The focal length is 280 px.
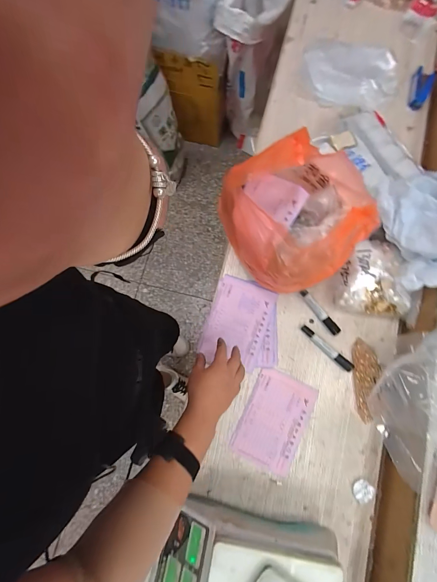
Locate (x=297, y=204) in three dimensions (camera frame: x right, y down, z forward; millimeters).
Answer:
(152, -166, 533)

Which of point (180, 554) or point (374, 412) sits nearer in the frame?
point (180, 554)

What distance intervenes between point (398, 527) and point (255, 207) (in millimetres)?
617

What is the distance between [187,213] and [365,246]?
3.484 ft

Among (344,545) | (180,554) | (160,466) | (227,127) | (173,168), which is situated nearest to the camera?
(160,466)

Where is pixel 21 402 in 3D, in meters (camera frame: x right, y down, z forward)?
(-0.349, 0.198, 0.493)

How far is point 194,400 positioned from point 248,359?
0.195 m

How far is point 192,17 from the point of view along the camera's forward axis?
38.62 inches

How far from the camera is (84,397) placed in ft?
1.749

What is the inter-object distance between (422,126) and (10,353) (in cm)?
110.1

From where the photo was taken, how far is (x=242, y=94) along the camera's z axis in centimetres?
124.9

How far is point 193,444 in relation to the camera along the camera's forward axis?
0.405m

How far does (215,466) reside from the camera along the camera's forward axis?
0.578 metres

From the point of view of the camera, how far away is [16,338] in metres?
0.508

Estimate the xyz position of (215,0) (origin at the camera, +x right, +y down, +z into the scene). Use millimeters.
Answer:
(-12, -1018, 973)

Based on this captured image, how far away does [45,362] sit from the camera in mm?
525

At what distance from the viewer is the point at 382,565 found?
0.497 metres

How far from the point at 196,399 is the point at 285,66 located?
0.894 metres

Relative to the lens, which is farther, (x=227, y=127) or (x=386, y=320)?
(x=227, y=127)

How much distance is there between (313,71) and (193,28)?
1.784 ft

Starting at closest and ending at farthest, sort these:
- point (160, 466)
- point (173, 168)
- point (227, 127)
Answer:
point (160, 466) < point (173, 168) < point (227, 127)

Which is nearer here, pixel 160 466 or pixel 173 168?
pixel 160 466

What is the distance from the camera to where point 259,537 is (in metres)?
0.475
